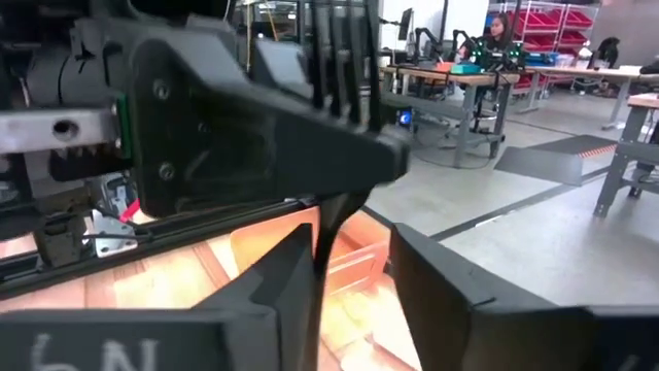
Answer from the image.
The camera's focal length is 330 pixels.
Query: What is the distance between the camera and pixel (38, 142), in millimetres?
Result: around 90 millimetres
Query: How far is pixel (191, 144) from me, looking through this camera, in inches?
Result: around 4.3 inches
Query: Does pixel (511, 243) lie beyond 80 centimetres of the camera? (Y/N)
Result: Y
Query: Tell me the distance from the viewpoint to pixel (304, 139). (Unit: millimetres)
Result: around 95 millimetres
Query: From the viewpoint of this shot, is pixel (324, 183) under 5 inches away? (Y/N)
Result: Y
